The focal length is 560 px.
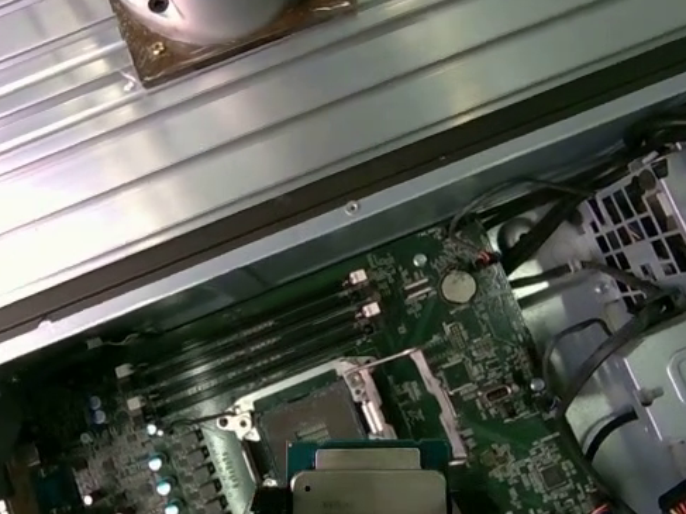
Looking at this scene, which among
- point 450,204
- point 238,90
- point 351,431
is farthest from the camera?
point 238,90

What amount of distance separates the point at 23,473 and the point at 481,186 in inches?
11.77

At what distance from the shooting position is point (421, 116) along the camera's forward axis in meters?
0.38

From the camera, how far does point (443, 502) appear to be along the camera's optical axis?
0.14 m

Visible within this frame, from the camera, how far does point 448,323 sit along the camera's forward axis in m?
0.34

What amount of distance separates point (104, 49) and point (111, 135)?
0.212 ft

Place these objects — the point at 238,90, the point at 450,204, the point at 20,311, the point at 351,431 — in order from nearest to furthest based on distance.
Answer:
the point at 20,311, the point at 450,204, the point at 351,431, the point at 238,90

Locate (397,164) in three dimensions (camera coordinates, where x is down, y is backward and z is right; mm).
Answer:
(-32, -197, 19)

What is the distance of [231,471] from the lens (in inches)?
12.73

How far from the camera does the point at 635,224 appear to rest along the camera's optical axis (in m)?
0.30

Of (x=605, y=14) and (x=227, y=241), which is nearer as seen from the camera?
(x=227, y=241)

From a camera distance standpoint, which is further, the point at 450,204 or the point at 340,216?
the point at 450,204

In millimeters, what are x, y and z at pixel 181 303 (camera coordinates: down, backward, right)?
(26, -303, -89)

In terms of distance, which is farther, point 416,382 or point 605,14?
point 605,14

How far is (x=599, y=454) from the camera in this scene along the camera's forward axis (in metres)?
0.34

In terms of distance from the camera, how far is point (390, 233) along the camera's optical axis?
0.32 m

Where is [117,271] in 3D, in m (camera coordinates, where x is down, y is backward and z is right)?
(0.005, -0.192, -0.079)

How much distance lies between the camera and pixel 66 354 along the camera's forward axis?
0.29m

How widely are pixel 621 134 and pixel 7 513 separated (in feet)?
1.27

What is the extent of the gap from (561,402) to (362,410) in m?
0.11

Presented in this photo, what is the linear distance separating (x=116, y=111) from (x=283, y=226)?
25.3 centimetres

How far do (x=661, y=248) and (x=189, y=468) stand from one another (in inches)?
11.31

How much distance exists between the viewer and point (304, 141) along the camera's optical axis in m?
0.38
